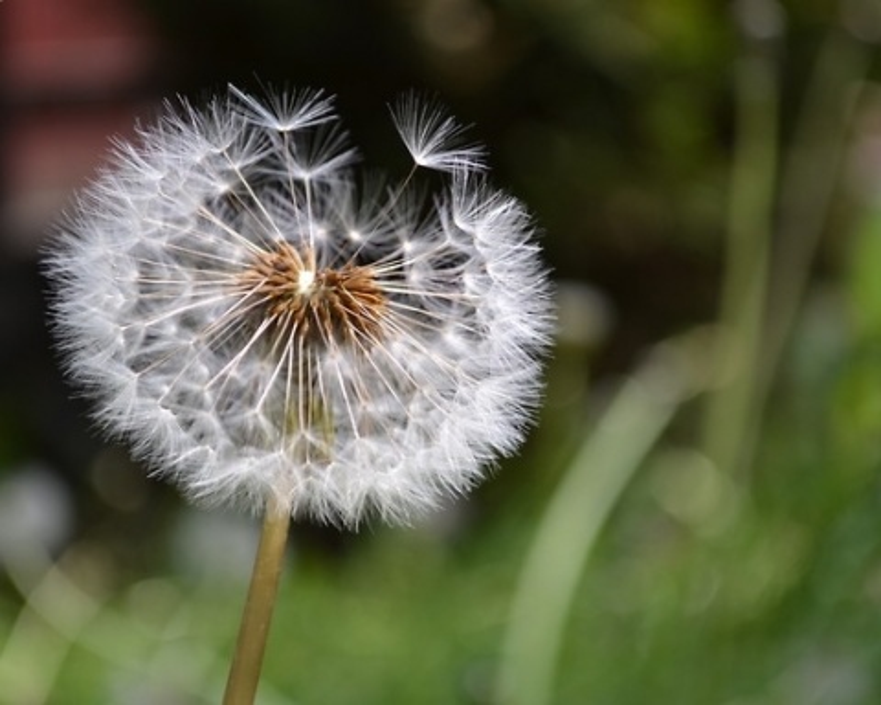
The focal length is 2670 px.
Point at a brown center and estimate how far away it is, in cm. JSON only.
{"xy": [316, 296], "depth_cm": 22.7}
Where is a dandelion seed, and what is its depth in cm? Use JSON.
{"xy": [301, 313], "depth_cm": 22.7}
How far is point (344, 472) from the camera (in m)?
0.24
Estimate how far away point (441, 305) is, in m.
0.26
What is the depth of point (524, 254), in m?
0.24
